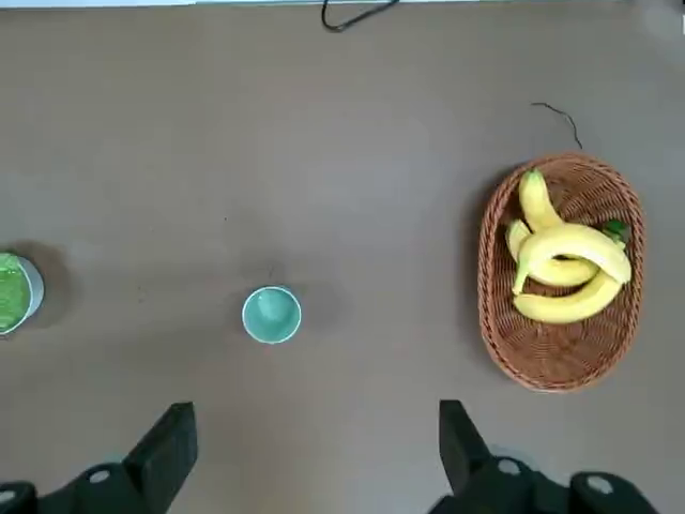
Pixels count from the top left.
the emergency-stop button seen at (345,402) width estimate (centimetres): Not in frame
